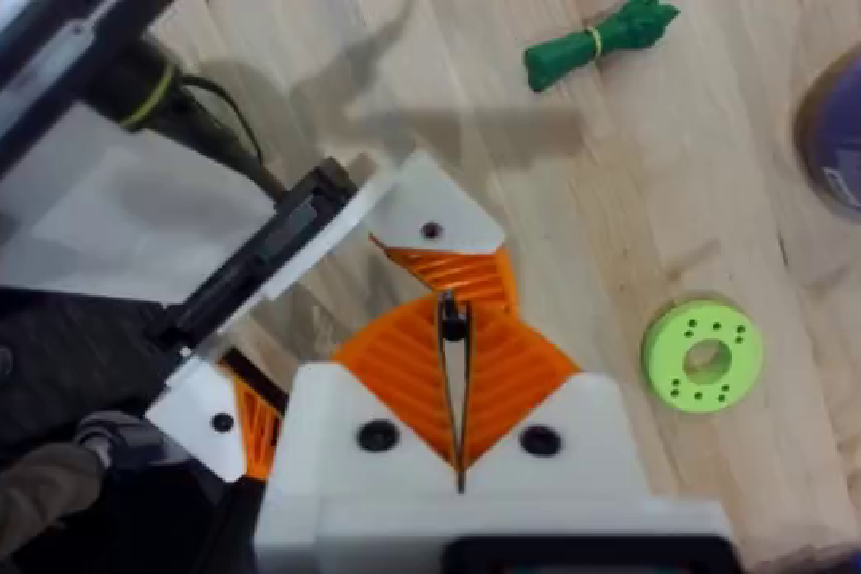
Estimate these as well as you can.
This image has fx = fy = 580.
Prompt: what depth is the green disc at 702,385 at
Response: 44.7 centimeters from the camera.

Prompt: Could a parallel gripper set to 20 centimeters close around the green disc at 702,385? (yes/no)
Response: Yes.

